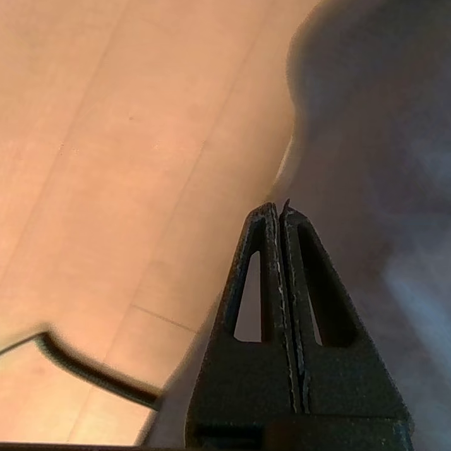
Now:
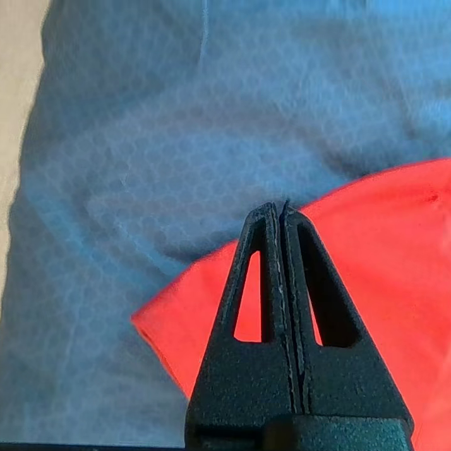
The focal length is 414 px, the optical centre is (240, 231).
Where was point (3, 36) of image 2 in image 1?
[186, 33]
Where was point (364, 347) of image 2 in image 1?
on the gripper
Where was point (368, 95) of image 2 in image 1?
out of view
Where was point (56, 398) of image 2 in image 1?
out of view
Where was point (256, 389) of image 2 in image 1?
on the gripper
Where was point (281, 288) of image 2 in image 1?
on the gripper
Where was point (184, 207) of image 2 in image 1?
out of view
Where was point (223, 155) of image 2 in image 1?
out of view
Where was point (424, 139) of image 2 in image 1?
out of view
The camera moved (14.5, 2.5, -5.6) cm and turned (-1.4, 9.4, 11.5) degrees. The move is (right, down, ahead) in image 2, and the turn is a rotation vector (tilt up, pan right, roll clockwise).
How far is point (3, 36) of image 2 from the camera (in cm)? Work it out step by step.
In image 1: (186, 33)
Lens distortion: small
Without the rotation = (186, 33) rotated by (1.4, -9.4, -11.5) degrees = (72, 34)
Parallax in x = 72 − 3 = 69 px
Pixels from centre = 72 − 240 = -168 px
Depth = (focal length × move right − pixels from centre × move ahead) ÷ parallax = (414 × 14.5 − (-168) × (-5.6)) ÷ 69 = (6003 − 940.8) ÷ 69 = 5062.2 ÷ 69 = 73.4 cm
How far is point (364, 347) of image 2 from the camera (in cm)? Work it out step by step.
In image 1: it moves with the camera, so can't triangulate
Depth by eye ≈ 8.3 cm
